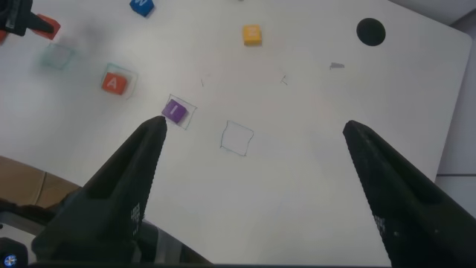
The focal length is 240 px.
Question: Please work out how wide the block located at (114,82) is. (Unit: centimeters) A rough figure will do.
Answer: For the block located at (114,82), the width is 4 cm.

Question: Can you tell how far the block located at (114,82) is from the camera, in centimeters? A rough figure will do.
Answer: The distance from the camera to the block located at (114,82) is 40 cm.

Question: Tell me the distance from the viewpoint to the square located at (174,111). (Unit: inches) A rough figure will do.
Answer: The distance from the camera to the square located at (174,111) is 16 in.

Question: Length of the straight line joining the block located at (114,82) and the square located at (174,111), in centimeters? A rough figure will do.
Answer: The distance separating the block located at (114,82) and the square located at (174,111) is roughly 11 cm.

